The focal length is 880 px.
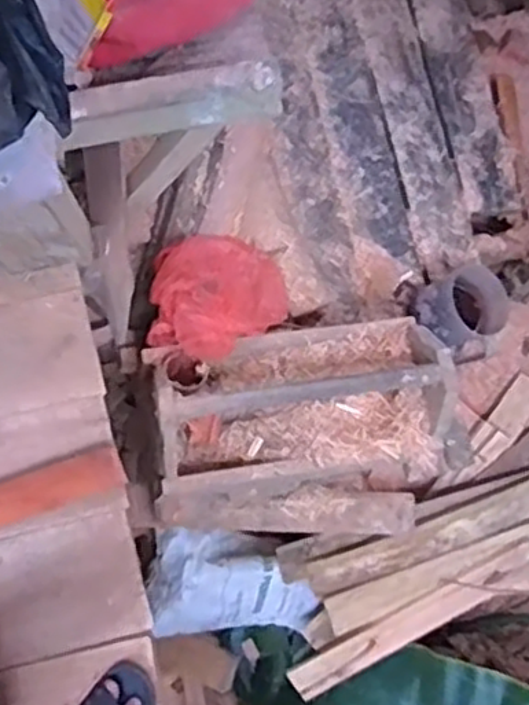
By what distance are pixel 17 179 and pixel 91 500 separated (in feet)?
2.025

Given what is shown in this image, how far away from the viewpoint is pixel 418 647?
2.226 meters

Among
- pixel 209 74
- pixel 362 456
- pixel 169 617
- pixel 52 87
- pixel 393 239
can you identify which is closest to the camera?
pixel 52 87

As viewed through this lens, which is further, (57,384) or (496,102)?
(496,102)

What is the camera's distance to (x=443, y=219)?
6.182 feet

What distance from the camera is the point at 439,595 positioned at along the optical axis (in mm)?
2224

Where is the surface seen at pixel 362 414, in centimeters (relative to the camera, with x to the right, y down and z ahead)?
(16.7, 10.4, 155.8)

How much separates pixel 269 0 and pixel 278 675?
5.606 feet

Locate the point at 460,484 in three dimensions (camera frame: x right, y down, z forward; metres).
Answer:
(0.496, 0.330, 2.311)

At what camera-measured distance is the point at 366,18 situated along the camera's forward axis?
193.4 centimetres

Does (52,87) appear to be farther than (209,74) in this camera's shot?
No

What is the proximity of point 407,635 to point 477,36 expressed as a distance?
142.4 cm

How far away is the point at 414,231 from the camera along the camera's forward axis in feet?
6.086

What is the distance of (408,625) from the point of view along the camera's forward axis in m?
2.216

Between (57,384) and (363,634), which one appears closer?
(57,384)

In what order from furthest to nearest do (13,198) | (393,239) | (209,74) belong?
(393,239) > (209,74) > (13,198)

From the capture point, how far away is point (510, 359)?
232.0cm

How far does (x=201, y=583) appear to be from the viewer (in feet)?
6.771

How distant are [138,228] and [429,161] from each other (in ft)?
2.179

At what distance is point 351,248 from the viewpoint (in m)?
1.823

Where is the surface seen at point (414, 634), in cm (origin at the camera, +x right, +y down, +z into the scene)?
(36.1, 68.2, 223.4)

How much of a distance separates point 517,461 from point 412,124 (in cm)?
91.9

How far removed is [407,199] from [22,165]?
1.159m
